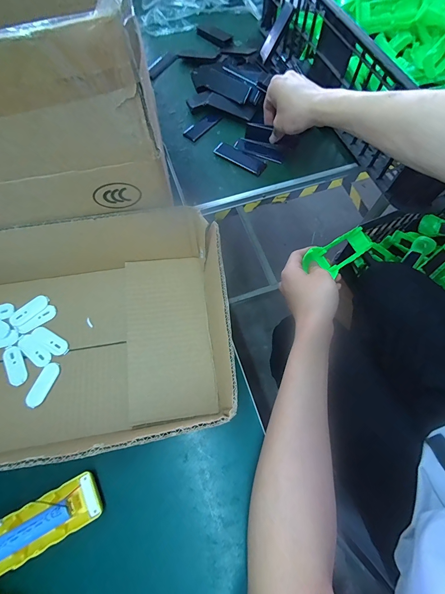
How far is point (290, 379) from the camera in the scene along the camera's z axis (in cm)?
29.7

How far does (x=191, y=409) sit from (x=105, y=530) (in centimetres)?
13.6

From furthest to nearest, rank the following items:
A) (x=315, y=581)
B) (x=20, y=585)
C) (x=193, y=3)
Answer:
(x=193, y=3) > (x=20, y=585) > (x=315, y=581)

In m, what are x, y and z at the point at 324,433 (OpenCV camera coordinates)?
(0.102, 0.137, 0.284)

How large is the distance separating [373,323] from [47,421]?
1.737 ft

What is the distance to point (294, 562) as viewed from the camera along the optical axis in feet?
0.704

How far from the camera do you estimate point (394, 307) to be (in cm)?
51.4

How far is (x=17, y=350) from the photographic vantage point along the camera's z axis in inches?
13.47

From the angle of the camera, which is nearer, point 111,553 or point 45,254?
point 111,553

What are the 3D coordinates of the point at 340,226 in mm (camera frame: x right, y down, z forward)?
(578, -344, 1386)

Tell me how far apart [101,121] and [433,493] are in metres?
0.560

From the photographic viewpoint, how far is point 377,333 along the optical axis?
52.6 cm

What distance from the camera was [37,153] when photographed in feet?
0.751

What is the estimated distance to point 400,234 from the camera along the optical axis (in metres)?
0.796

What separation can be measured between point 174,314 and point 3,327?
0.695ft

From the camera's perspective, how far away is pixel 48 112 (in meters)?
0.200

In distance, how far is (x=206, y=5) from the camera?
0.671 meters

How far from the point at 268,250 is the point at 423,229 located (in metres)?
0.571

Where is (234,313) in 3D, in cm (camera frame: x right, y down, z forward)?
(5.0, 7.0, 118.3)

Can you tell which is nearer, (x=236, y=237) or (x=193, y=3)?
(x=193, y=3)

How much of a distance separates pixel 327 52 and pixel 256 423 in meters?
0.618

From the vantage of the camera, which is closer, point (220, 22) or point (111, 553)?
point (111, 553)

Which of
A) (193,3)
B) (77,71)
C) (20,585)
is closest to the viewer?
(77,71)
